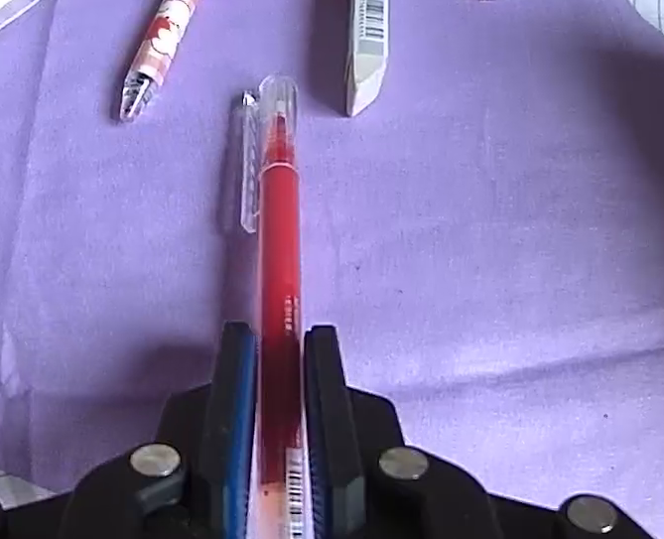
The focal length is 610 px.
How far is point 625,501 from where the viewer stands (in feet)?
0.443

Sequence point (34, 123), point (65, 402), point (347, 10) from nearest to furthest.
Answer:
1. point (65, 402)
2. point (34, 123)
3. point (347, 10)

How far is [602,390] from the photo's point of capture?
0.144 meters

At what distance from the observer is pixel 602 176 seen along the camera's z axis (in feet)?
0.543

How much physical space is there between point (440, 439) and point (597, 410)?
0.139 ft

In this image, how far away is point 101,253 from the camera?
0.143 metres

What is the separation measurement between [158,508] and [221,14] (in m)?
0.145

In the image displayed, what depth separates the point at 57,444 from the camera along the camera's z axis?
0.126 metres

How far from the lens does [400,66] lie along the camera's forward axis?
171 mm

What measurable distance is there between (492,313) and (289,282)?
0.052 meters

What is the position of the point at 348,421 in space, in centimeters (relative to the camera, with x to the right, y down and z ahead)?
(0.3, 2.4, 9.4)

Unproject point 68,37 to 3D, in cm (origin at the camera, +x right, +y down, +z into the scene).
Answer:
(-8.0, -6.9, 16.4)

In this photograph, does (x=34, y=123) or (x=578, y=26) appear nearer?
(x=34, y=123)

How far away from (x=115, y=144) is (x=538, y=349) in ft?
0.400

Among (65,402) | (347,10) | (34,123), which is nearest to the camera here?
(65,402)

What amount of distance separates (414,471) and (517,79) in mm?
133

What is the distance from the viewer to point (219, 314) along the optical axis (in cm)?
14.1

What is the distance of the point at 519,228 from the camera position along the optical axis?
0.513ft

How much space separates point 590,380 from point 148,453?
11.1 centimetres

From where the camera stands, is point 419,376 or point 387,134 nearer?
point 419,376

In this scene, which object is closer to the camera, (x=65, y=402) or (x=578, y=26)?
(x=65, y=402)

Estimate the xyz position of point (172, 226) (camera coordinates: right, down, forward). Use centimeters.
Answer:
(-3.9, -1.0, 14.7)

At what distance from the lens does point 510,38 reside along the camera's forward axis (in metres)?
0.180
